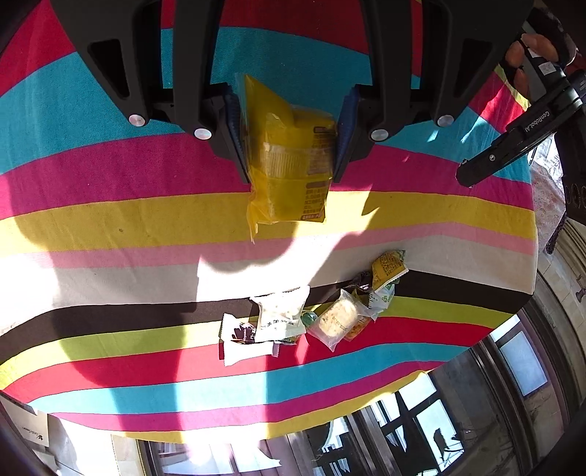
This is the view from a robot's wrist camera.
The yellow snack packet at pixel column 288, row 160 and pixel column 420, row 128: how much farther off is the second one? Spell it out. sixty-six millimetres
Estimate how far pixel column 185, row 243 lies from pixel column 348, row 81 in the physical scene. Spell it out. one hundred sixty-eight millimetres
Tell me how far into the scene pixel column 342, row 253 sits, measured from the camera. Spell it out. two hundred thirty-four millimetres
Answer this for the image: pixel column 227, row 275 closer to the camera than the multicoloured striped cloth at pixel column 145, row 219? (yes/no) no
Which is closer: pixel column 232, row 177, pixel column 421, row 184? pixel column 232, row 177
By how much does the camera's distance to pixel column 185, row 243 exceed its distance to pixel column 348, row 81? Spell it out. forty-seven millimetres
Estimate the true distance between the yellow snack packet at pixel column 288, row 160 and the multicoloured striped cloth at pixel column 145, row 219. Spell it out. one hundred eighteen millimetres
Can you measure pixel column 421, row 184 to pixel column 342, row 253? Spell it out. one hundred twelve millimetres
